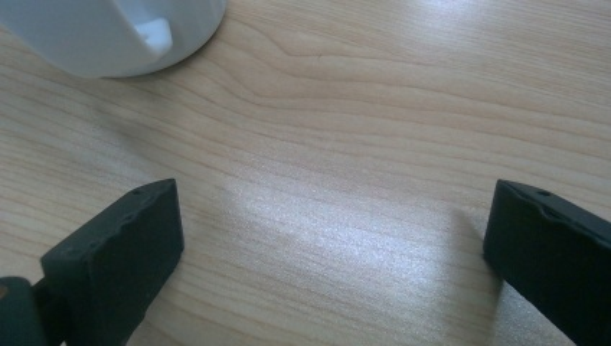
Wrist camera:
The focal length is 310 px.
Q: Roughly how far is the spot at (371, 116) from the mug located at (108, 28) in the actual scene? Roughly is fine.
A: 0.09 m
